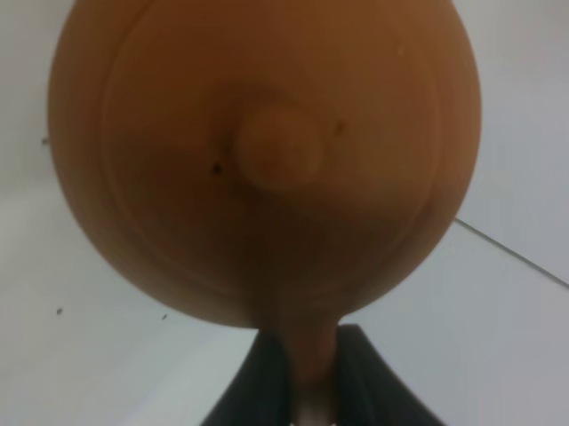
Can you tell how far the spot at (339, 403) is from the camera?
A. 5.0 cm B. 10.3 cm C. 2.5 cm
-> B
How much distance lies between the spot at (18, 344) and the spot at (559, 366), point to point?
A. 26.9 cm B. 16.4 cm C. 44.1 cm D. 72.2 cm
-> C
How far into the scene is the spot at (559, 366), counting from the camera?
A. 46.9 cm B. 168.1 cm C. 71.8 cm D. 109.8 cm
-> A
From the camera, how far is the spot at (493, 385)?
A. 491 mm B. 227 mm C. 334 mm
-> A
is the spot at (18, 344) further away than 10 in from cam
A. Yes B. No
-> B
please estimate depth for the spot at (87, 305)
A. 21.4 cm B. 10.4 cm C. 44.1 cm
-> A
